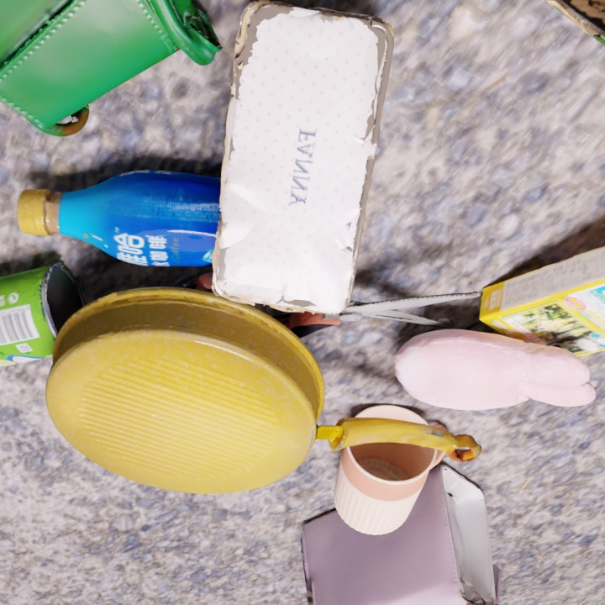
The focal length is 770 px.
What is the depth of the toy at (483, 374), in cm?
62.4
